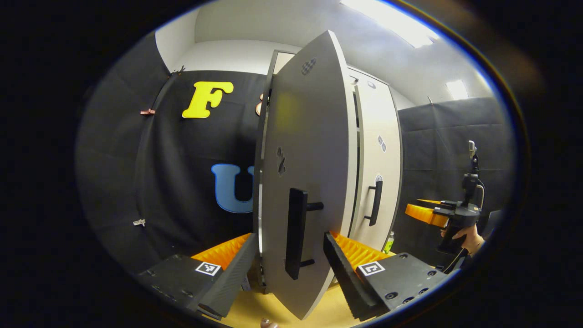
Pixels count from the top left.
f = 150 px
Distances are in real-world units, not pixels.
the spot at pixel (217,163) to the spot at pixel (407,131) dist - 164.1 centimeters
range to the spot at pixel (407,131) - 104.5 centimeters
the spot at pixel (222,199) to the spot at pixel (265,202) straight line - 57.2 centimeters
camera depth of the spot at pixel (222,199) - 79.9 centimeters
